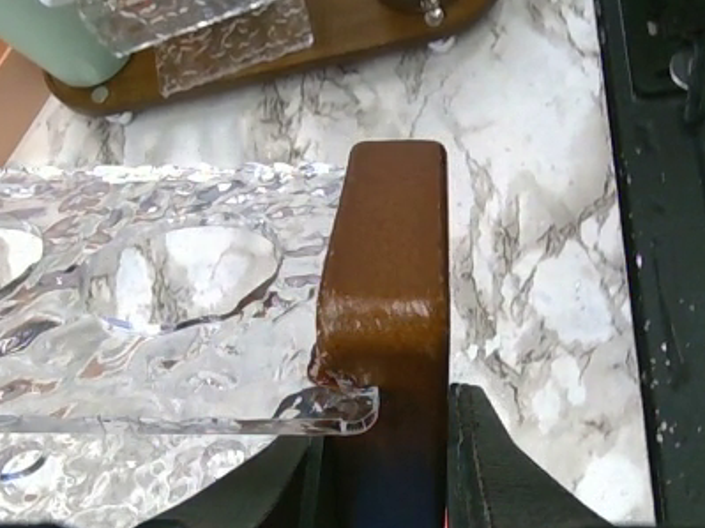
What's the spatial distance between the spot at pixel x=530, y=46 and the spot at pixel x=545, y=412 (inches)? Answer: 8.7 inches
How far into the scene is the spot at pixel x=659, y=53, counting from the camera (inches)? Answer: 15.2 inches
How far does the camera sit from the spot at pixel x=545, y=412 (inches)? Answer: 13.3 inches
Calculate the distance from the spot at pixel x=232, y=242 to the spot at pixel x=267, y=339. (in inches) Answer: 1.1 inches
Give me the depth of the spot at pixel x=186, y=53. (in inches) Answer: 17.8 inches
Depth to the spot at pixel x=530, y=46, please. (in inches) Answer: 16.4 inches
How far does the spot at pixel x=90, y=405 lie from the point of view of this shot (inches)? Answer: 4.0 inches
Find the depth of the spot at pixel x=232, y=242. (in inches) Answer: 5.1 inches
